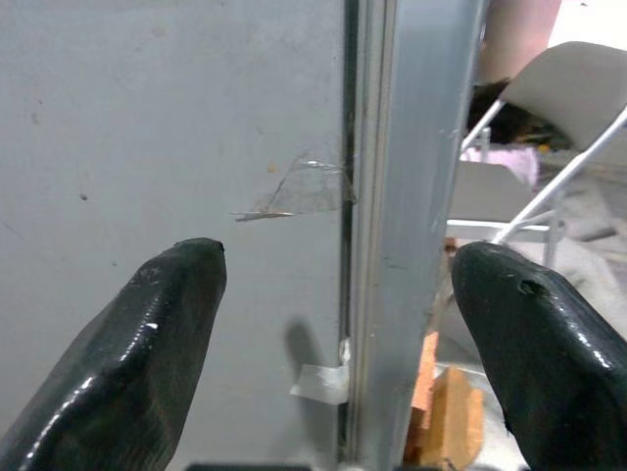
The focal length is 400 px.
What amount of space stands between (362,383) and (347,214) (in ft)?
0.371

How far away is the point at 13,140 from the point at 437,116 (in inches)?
7.59

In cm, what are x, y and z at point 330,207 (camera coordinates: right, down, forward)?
(0.6, -1.3, 17.2)

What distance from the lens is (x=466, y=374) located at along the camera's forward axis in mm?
1020

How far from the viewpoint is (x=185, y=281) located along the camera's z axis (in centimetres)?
7.6

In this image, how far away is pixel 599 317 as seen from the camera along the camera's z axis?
6.5cm

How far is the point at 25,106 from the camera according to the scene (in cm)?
17.4

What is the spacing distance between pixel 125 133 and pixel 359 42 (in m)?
0.106

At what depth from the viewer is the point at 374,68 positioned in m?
0.130

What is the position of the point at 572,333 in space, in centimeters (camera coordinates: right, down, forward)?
(4.2, 1.5, 6.3)

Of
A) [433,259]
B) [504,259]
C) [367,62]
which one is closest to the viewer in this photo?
[504,259]

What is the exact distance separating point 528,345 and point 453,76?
0.298 feet

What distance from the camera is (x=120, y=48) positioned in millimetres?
150

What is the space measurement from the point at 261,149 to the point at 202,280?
0.090m

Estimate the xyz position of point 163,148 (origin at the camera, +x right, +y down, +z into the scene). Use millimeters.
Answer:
(-66, -38, 170)

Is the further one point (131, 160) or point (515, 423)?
point (131, 160)

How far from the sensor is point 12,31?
0.511 feet

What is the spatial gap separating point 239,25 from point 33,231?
0.168 m

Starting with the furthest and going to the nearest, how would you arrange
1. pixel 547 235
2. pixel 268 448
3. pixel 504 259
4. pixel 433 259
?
pixel 547 235
pixel 268 448
pixel 433 259
pixel 504 259

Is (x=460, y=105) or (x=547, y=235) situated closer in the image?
(x=460, y=105)

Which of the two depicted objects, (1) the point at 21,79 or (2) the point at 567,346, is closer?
(2) the point at 567,346

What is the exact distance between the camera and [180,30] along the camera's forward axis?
142mm

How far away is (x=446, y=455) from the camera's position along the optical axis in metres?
0.771
